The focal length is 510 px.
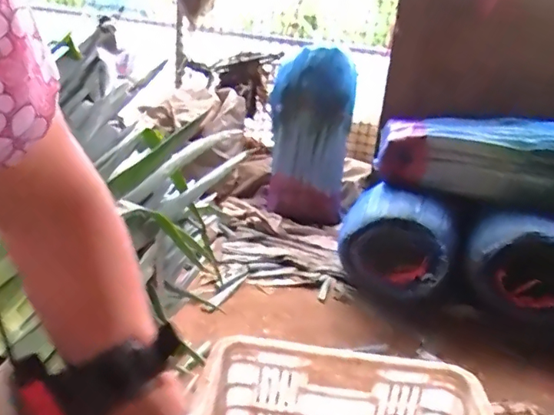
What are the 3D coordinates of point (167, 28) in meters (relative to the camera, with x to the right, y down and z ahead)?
(-0.428, -0.703, 2.012)

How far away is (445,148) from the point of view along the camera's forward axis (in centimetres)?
134.6

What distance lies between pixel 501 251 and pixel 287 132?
925mm

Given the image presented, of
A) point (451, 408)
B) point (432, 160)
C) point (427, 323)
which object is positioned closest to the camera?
point (451, 408)

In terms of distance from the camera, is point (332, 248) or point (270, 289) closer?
point (270, 289)

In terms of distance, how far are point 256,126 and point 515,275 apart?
49.36 inches

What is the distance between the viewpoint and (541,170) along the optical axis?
4.087 feet

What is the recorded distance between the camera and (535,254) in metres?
1.10

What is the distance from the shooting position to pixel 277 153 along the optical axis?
6.134 feet

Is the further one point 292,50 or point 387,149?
point 292,50

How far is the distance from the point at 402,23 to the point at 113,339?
196.7 cm

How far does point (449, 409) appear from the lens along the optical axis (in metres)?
0.69

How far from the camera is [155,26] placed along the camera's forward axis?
2.03 metres

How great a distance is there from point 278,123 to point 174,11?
623mm

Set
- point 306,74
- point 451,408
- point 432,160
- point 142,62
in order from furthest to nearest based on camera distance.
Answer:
point 142,62 > point 306,74 > point 432,160 > point 451,408

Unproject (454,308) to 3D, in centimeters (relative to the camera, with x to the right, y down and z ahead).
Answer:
(43.4, 24.8, 124.0)

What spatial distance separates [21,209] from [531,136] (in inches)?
48.85

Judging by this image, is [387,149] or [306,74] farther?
[306,74]

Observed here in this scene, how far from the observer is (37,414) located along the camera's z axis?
1.039 ft

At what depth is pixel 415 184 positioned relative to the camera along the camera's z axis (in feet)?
4.59

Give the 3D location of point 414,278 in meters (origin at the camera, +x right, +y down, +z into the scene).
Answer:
(0.337, 0.173, 1.245)

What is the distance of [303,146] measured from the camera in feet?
5.97

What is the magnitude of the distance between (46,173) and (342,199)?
1.55 metres
